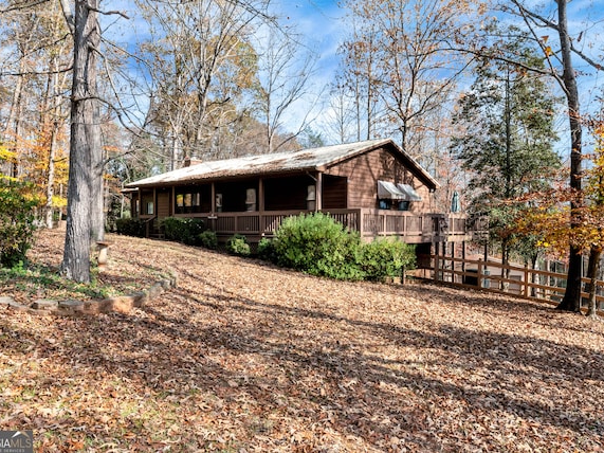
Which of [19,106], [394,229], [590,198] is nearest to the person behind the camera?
[590,198]

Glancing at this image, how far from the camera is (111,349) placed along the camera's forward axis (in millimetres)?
4963

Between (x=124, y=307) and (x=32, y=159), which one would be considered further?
(x=32, y=159)

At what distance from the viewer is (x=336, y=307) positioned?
8.78m

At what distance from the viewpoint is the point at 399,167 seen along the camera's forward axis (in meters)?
20.0

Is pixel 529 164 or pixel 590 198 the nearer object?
pixel 590 198

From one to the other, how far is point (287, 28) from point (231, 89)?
2688 centimetres

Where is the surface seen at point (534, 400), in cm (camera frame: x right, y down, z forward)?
(312, 233, 524)

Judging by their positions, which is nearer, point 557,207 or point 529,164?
point 557,207

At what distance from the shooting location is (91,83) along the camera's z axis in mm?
7399

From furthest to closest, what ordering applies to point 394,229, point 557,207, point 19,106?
point 19,106 > point 394,229 > point 557,207

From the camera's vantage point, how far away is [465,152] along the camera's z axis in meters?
19.2

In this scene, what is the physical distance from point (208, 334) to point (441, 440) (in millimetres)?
3565

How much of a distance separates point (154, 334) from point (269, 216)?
10655mm

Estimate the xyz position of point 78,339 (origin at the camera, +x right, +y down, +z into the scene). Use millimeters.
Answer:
(-2876, 1453, 5070)

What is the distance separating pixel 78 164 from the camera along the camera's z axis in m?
7.02

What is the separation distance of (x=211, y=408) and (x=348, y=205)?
13.7 metres

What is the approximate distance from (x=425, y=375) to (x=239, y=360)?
2.66 metres

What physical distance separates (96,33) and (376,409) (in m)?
8.14

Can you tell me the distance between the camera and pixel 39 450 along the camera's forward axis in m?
3.04

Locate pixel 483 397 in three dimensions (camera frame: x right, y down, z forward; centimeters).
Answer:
(239, 224, 515)

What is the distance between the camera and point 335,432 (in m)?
3.95

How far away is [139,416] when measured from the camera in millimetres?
3697
